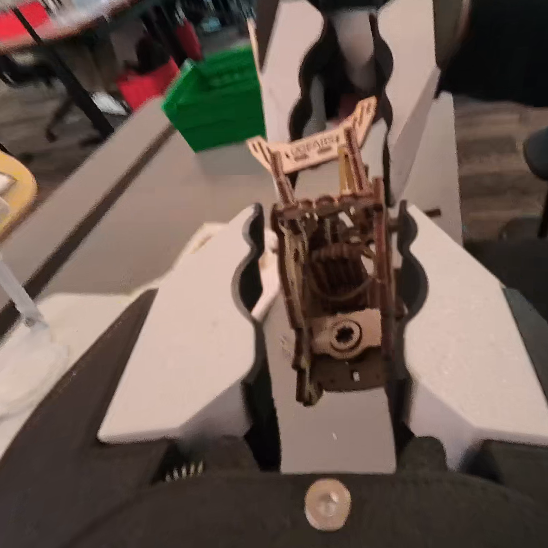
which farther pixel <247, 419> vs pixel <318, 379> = Pixel <318, 379>
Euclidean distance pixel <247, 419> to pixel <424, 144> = 54cm
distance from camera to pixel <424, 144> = 51cm
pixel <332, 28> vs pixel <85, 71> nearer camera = Pixel <332, 28>
